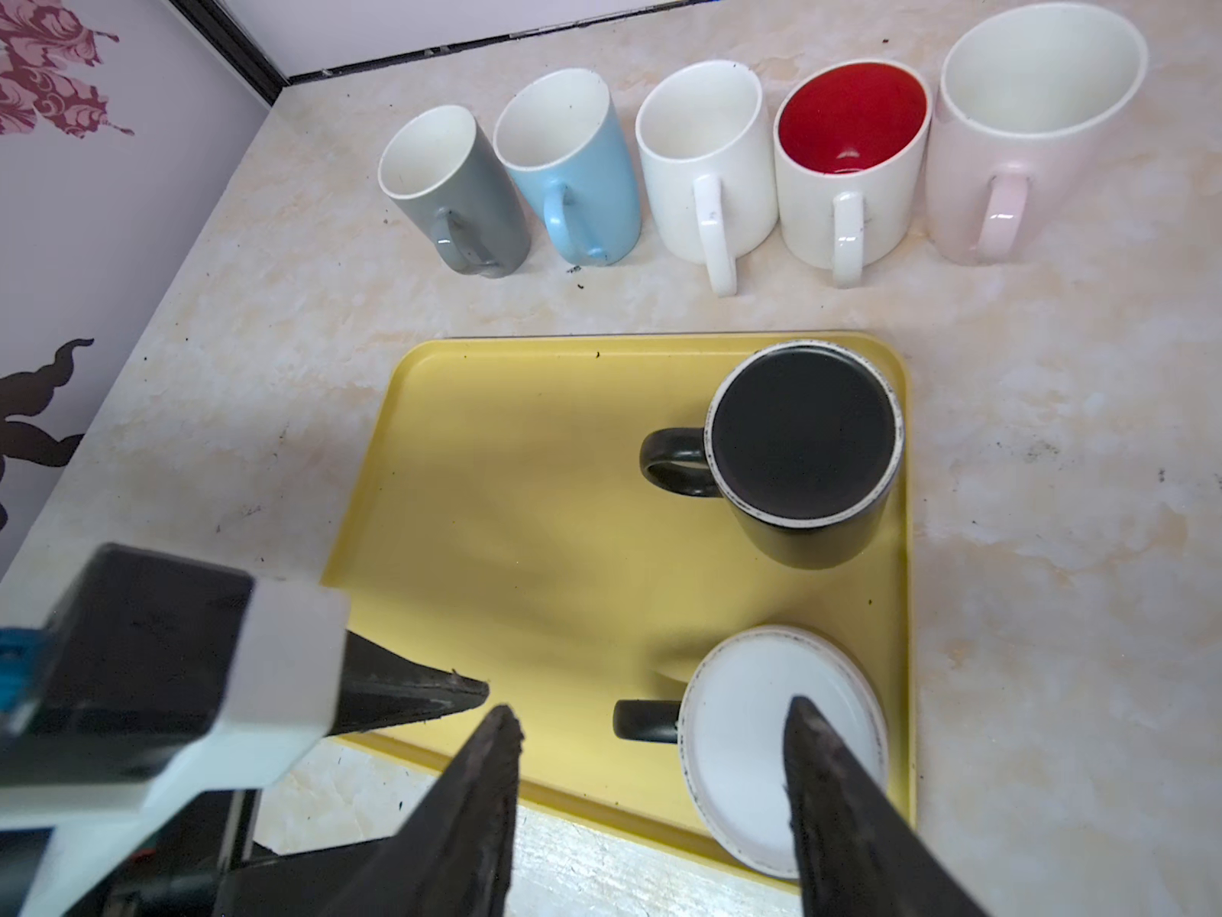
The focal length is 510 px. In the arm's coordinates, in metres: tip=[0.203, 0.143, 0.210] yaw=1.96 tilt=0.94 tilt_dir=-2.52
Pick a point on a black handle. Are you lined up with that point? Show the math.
Black handle: at (671, 447)
Spot straight below the gripper: (738, 721)
Error right in the picture ≈ -0.027 m
Error up in the picture ≈ 0.110 m
Picture right, in the arm's axes = (cos(yaw), sin(yaw)) = (cos(1.96), sin(1.96)) = (-0.379, 0.925)
Picture up, in the arm's axes = (-sin(yaw), cos(yaw)) = (-0.925, -0.379)
Move = error right · picture right + error up · picture up = -0.027 · (-0.379, 0.925) + 0.110 · (-0.925, -0.379) = (-0.092, -0.067) m
Goal = tip + move = (0.203, 0.143) + (-0.092, -0.067) = (0.111, 0.076) m
Distance to move = √((-0.092)² + (-0.067)²) = 0.114 m
Lined up (within 0.02 m)? 0.114 ≥ 0.02, so no
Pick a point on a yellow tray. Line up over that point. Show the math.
Yellow tray: at (518, 565)
Spot straight below the gripper: (738, 721)
Error right in the picture ≈ -0.155 m
Error up in the picture ≈ 0.082 m
Picture right, in the arm's axes = (cos(yaw), sin(yaw)) = (cos(1.96), sin(1.96)) = (-0.379, 0.925)
Picture up, in the arm's axes = (-sin(yaw), cos(yaw)) = (-0.925, -0.379)
Move = error right · picture right + error up · picture up = -0.155 · (-0.379, 0.925) + 0.082 · (-0.925, -0.379) = (-0.017, -0.174) m
Goal = tip + move = (0.203, 0.143) + (-0.017, -0.174) = (0.186, -0.031) m
Distance to move = √((-0.017)² + (-0.174)²) = 0.175 m
Lined up already (within 0.02 m)? 0.175 ≥ 0.02, so no
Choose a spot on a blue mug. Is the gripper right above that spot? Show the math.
Blue mug: at (589, 189)
Spot straight below the gripper: (738, 721)
Error right in the picture ≈ -0.079 m
Error up in the picture ≈ 0.285 m
Picture right, in the arm's axes = (cos(yaw), sin(yaw)) = (cos(1.96), sin(1.96)) = (-0.379, 0.925)
Picture up, in the arm's axes = (-sin(yaw), cos(yaw)) = (-0.925, -0.379)
Move = error right · picture right + error up · picture up = -0.079 · (-0.379, 0.925) + 0.285 · (-0.925, -0.379) = (-0.234, -0.181) m
Goal = tip + move = (0.203, 0.143) + (-0.234, -0.181) = (-0.031, -0.038) m
Distance to move = √((-0.234)² + (-0.181)²) = 0.296 m
Lined up (within 0.02 m)? 0.296 ≥ 0.02, so no
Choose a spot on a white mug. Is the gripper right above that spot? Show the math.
White mug: at (702, 125)
Spot straight below the gripper: (738, 721)
Error right in the picture ≈ -0.006 m
Error up in the picture ≈ 0.339 m
Picture right, in the arm's axes = (cos(yaw), sin(yaw)) = (cos(1.96), sin(1.96)) = (-0.379, 0.925)
Picture up, in the arm's axes = (-sin(yaw), cos(yaw)) = (-0.925, -0.379)
Move = error right · picture right + error up · picture up = -0.006 · (-0.379, 0.925) + 0.339 · (-0.925, -0.379) = (-0.311, -0.134) m
Goal = tip + move = (0.203, 0.143) + (-0.311, -0.134) = (-0.108, 0.009) m
Distance to move = √((-0.311)² + (-0.134)²) = 0.339 m
Lined up (within 0.02 m)? 0.339 ≥ 0.02, so no
